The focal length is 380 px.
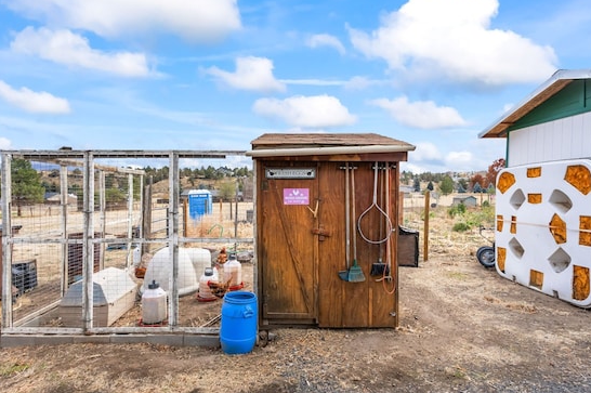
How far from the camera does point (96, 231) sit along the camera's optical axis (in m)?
6.49

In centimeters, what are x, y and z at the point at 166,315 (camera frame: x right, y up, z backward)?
(-172, -158, -505)

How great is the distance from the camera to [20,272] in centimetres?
662

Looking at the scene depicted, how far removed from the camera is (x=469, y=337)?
494cm

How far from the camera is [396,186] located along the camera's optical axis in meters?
4.97

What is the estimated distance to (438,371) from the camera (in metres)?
3.95

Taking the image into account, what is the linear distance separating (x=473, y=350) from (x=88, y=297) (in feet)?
15.2

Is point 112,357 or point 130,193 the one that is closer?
point 112,357

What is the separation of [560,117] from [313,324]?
7233mm

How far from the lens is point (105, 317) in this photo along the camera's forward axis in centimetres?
484

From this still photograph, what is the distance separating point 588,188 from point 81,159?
751 cm

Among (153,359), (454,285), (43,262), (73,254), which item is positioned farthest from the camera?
(43,262)

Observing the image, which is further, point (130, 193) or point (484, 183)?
point (484, 183)

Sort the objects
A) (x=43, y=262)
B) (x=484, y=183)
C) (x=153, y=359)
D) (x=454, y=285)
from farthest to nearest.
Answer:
1. (x=484, y=183)
2. (x=43, y=262)
3. (x=454, y=285)
4. (x=153, y=359)

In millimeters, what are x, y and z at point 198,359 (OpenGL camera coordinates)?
(-1057, -1785, -4148)

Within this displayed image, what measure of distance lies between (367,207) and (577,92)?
19.6 feet

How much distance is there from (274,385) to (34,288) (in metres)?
5.75

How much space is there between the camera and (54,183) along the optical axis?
5.64m

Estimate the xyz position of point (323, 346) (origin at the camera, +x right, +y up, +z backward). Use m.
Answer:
(0.33, -1.79, -4.52)

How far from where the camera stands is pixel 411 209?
89.9 feet

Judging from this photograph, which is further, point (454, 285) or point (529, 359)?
point (454, 285)

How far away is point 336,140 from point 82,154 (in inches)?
124

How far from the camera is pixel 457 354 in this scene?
14.4 feet
